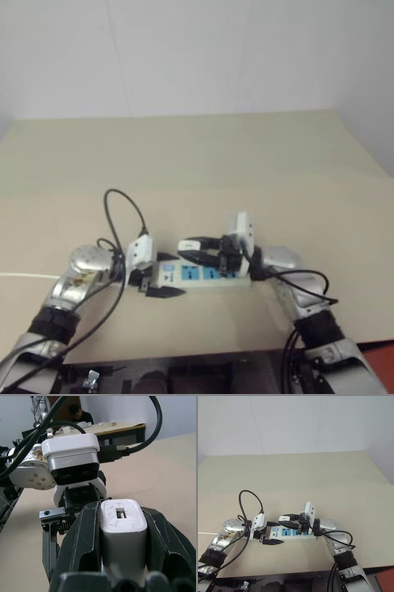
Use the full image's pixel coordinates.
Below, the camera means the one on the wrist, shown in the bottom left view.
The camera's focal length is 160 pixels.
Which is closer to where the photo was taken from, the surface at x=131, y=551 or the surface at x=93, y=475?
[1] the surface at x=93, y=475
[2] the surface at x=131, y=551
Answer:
2
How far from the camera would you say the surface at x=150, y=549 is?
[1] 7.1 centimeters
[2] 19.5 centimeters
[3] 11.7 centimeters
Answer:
1
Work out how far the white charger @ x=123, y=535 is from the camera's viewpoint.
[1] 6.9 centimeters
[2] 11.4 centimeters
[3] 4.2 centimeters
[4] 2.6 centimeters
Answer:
1
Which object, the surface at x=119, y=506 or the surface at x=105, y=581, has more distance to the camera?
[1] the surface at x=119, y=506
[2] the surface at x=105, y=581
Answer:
1
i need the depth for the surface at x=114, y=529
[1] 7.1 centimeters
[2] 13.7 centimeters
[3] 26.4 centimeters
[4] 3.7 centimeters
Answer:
1
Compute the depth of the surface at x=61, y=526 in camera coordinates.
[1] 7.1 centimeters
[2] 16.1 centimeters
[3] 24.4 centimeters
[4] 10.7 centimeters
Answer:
2
